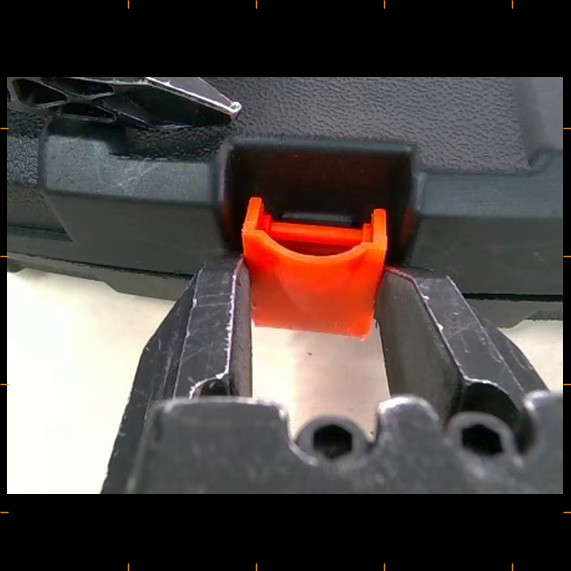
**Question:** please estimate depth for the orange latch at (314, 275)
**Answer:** 3.6 inches or so.

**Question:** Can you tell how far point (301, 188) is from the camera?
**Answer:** About 4.0 inches.

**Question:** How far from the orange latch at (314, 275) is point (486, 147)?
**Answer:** Approximately 1.6 inches.

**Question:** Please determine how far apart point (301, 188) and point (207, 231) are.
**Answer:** It's about 0.8 inches.

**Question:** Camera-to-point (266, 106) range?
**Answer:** Looks like 3.9 inches.

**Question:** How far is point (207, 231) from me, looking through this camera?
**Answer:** Estimated at 3.9 inches.

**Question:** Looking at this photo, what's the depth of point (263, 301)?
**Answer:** 4.0 inches from the camera.

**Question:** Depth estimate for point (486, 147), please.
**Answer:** 3.6 inches, roughly.

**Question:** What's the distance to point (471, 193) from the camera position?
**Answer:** 3.5 inches.

